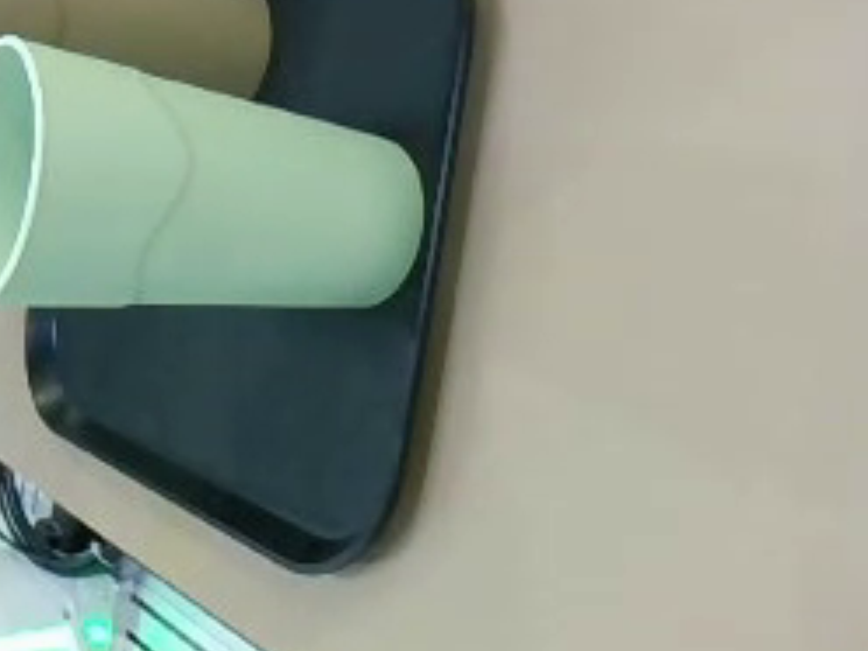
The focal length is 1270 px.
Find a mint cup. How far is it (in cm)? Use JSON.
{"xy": [103, 183], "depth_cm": 37.7}
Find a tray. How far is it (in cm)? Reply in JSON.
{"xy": [267, 418], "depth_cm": 54.5}
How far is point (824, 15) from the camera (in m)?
0.33
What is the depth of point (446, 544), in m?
0.45
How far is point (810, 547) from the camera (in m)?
0.33
